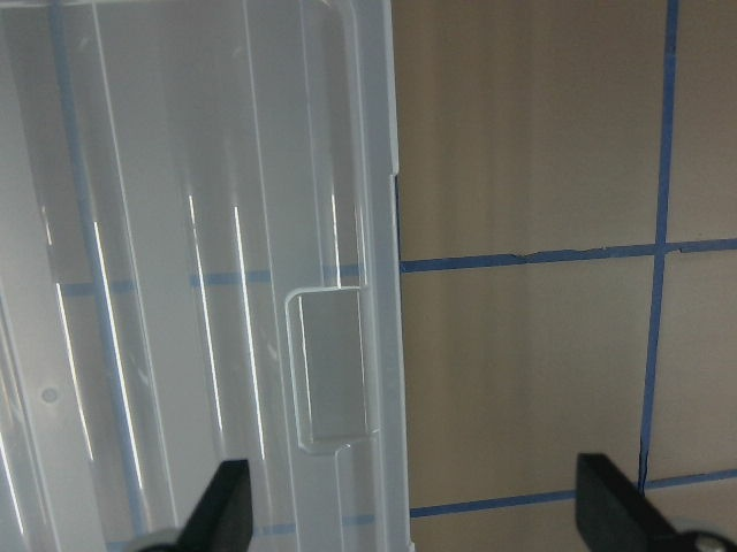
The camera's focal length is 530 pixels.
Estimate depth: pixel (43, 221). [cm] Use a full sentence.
Seen from the camera, pixel (43, 221) lies at a depth of 40.8 cm.

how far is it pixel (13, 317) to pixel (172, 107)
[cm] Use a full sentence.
The distance separating pixel (13, 317) and pixel (172, 107) is roughly 21.1 cm.

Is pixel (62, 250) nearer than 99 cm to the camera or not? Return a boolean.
true

